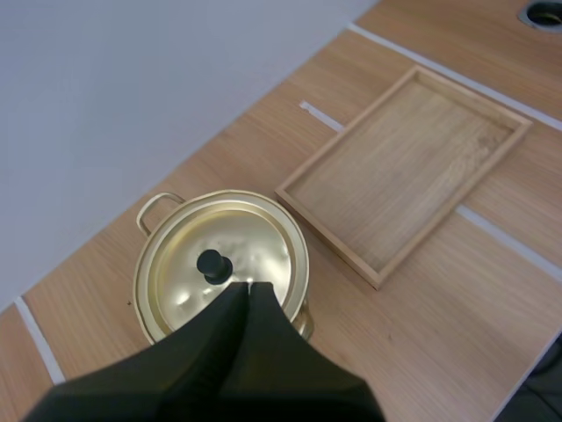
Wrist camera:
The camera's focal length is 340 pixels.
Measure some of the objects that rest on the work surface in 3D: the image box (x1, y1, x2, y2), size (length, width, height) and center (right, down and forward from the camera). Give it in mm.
- wooden tray: [276, 66, 532, 288]; [262, 158, 24]; [139, -55, 399] mm

